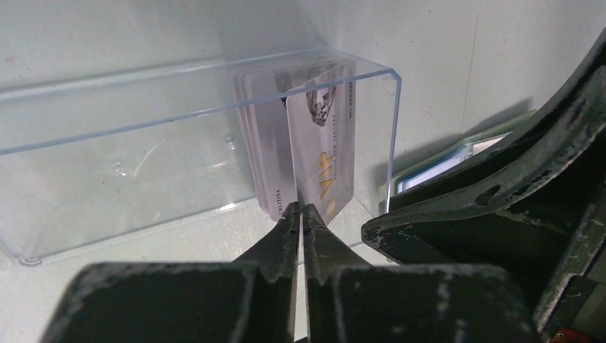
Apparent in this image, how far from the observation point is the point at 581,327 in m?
0.093

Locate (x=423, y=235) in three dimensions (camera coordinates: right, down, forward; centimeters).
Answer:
(5.1, 2.7, 13.1)

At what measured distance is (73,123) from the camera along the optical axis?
0.145 m

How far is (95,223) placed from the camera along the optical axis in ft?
0.571

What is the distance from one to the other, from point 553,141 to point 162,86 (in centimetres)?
15.7

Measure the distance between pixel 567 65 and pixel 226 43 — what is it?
28.1cm

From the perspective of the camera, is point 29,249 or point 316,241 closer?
point 316,241

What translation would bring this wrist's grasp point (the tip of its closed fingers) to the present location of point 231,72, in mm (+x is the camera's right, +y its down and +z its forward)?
(-37, -71, 11)

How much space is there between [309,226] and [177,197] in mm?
107

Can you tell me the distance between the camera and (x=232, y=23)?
14.9 centimetres

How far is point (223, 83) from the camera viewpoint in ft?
0.530

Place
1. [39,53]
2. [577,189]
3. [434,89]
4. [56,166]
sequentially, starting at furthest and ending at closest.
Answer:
[434,89] > [56,166] > [39,53] > [577,189]

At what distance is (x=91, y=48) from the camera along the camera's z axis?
0.437 ft

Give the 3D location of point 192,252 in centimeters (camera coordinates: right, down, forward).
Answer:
(-7.7, 5.5, 21.0)

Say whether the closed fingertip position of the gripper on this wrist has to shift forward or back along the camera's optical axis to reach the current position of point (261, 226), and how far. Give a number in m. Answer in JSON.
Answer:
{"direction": "forward", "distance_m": 0.072}

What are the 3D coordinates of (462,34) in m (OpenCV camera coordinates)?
(0.104, -0.091, 0.202)

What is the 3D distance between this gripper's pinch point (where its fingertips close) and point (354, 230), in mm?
123

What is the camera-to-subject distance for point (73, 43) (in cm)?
13.0

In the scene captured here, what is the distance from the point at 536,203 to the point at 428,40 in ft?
0.475

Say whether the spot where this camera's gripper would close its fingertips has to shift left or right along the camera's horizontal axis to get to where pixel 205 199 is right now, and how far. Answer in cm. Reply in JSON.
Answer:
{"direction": "left", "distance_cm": 6.1}

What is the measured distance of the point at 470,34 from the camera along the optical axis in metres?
0.204

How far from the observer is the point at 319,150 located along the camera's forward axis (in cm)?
14.2

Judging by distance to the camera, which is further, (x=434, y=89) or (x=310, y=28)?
(x=434, y=89)

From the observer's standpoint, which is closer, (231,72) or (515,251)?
(515,251)

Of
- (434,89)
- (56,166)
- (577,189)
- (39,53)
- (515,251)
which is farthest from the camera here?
(434,89)

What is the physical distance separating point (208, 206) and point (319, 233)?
0.371 feet

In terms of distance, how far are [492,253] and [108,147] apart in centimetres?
18.0
